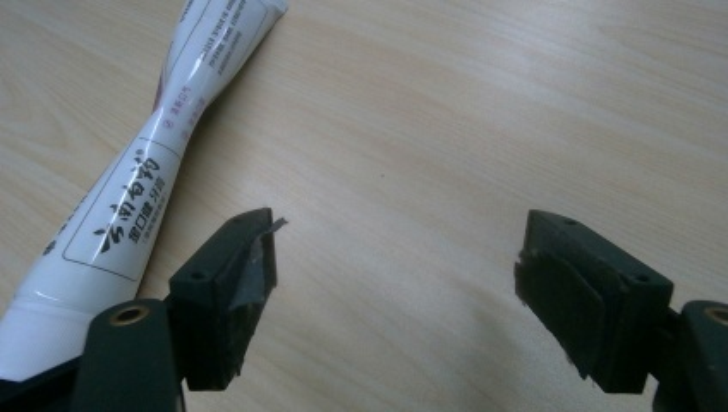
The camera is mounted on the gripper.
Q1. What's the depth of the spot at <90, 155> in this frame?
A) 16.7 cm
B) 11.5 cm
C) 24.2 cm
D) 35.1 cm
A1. A

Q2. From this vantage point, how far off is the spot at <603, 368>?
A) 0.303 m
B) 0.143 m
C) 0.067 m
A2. C

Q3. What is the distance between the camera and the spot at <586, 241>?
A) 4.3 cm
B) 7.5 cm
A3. B

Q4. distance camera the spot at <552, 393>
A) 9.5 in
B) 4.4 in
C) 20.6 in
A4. B

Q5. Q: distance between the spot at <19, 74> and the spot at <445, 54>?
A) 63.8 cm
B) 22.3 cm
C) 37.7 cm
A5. B

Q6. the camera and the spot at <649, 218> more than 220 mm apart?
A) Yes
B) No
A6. B

